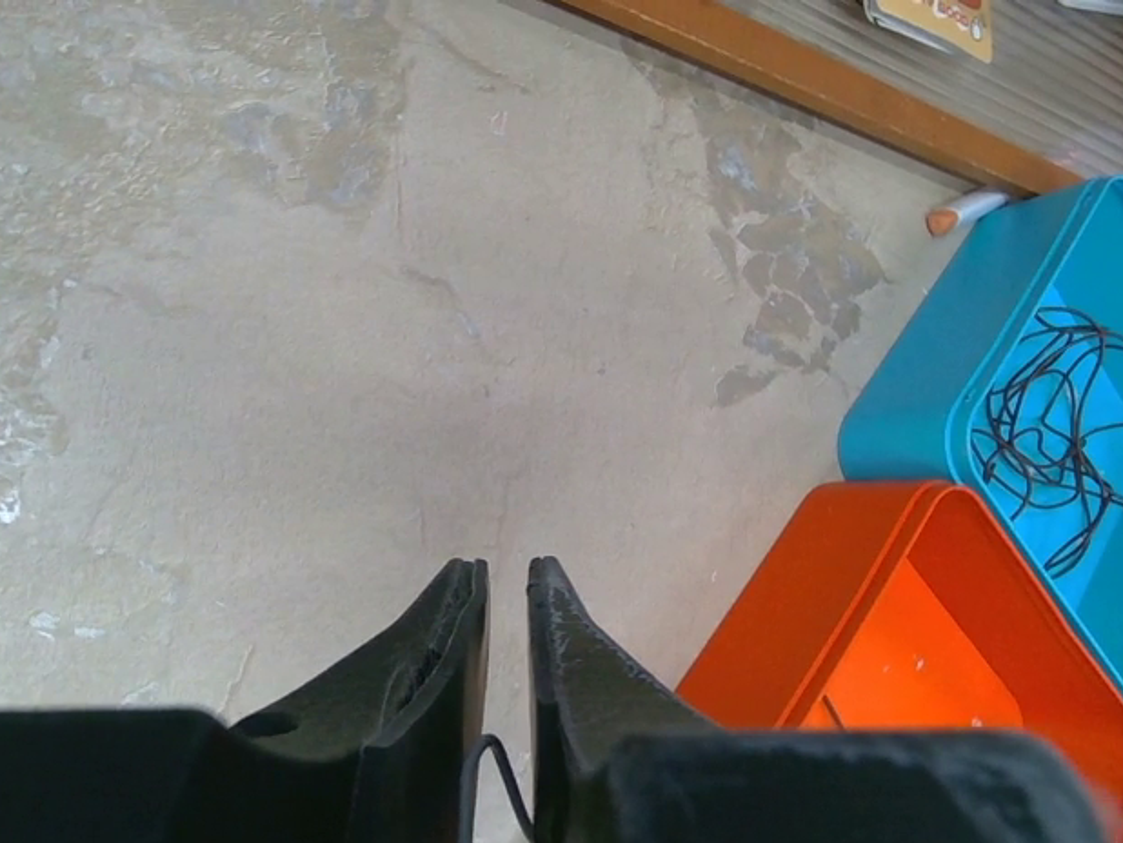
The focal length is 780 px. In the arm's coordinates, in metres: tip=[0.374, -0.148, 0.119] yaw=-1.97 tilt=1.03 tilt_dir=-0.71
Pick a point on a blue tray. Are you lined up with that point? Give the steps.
Blue tray: pixel (1067, 249)
Going straight down, the gripper lands at: (366, 561)
Offset right in the picture ≈ 0.271 m
Offset up in the picture ≈ 0.125 m
Picture right, in the arm's axes = (cos(yaw), sin(yaw)) = (cos(-1.97), sin(-1.97)) = (-0.389, -0.921)
Picture up, in the arm's axes = (-sin(yaw), cos(yaw)) = (0.921, -0.389)
Move = offset right × picture right + offset up × picture up = 0.271 × (-0.389, -0.921) + 0.125 × (0.921, -0.389) = (0.010, -0.298) m
Goal = tip + move = (0.374, -0.148) + (0.010, -0.298) = (0.384, -0.446) m
Length of the move = √(0.010² + (-0.298)²) = 0.298 m
Lined up (within 0.02 m)? 0.298 ≥ 0.02, so no
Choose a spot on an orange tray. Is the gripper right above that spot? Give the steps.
Orange tray: pixel (891, 631)
Going straight down, the gripper lands at: (366, 561)
Offset right in the picture ≈ 0.232 m
Offset up in the picture ≈ -0.033 m
Picture right, in the arm's axes = (cos(yaw), sin(yaw)) = (cos(-1.97), sin(-1.97)) = (-0.389, -0.921)
Picture up, in the arm's axes = (-sin(yaw), cos(yaw)) = (0.921, -0.389)
Move = offset right × picture right + offset up × picture up = 0.232 × (-0.389, -0.921) + (-0.033) × (0.921, -0.389) = (-0.121, -0.201) m
Goal = tip + move = (0.374, -0.148) + (-0.121, -0.201) = (0.253, -0.349) m
Length of the move = √((-0.121)² + (-0.201)²) = 0.235 m
Lined up (within 0.02 m)? 0.235 ≥ 0.02, so no
